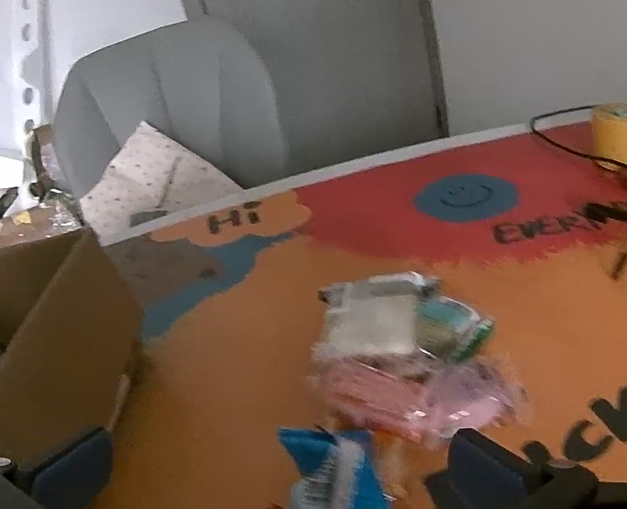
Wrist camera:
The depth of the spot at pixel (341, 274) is 40.0 centimeters.
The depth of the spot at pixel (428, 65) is 196.9 centimeters.
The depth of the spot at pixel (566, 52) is 110.7 centimeters.
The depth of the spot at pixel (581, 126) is 55.8 centimeters.
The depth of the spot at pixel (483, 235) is 40.6 centimeters.
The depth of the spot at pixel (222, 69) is 103.1 centimeters.
